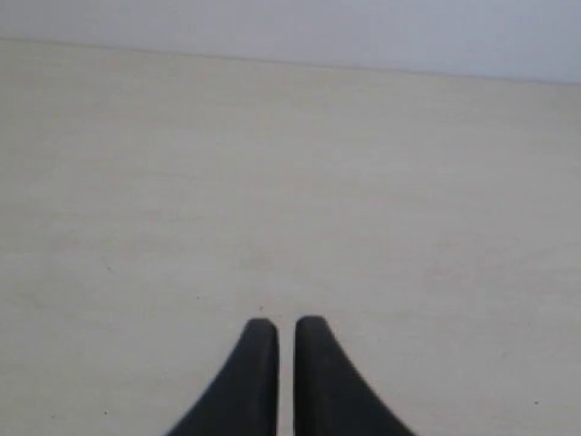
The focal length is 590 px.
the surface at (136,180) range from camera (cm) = 46
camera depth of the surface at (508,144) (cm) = 55
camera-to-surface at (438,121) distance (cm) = 58
